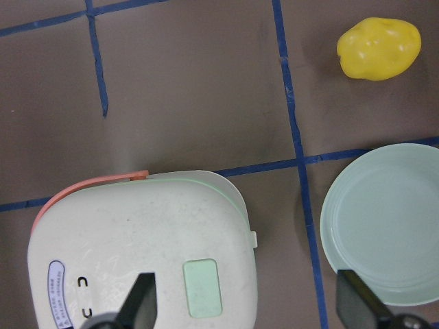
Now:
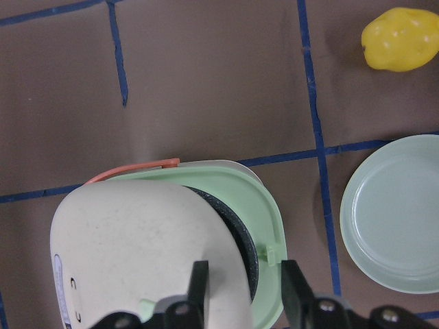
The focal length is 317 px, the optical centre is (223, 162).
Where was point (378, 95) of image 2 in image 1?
[357, 104]
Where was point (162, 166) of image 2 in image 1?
[131, 179]
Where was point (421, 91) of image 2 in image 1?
[400, 99]
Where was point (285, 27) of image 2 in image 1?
[263, 37]
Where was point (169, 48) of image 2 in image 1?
[148, 59]
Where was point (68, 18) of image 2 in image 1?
[49, 31]
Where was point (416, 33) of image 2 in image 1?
[390, 42]
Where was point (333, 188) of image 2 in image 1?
[314, 198]
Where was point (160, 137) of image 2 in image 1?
[140, 148]
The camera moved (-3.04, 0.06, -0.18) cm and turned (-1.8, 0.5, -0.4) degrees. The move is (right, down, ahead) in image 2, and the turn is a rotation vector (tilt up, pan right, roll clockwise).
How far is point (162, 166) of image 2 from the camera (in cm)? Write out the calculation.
In image 1: (131, 179)
Lens distortion: small
Without the rotation = (131, 179) rotated by (1.8, -0.5, 0.4) degrees = (128, 168)
Shift in x = 128 - 162 = -34 px
Pixels from centre = 128 - 223 = -95 px
Depth = (focal length * move right - pixels from centre * move ahead) / shift = (317 * (-3.04) - (-95) * (-0.18)) / (-34) = (-963.68 - 17.1) / (-34) = -980.78 / (-34) = 28.8 cm
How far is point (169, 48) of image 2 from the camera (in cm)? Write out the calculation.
In image 1: (148, 59)
Lens distortion: small
Without the rotation = (148, 59) rotated by (1.8, -0.5, 0.4) degrees = (145, 47)
Shift in x = 145 - 169 = -24 px
Pixels from centre = 145 - 223 = -78 px
Depth = (focal length * move right - pixels from centre * move ahead) / shift = (317 * (-3.04) - (-78) * (-0.18)) / (-24) = (-963.68 - 14.04) / (-24) = -977.72 / (-24) = 40.7 cm
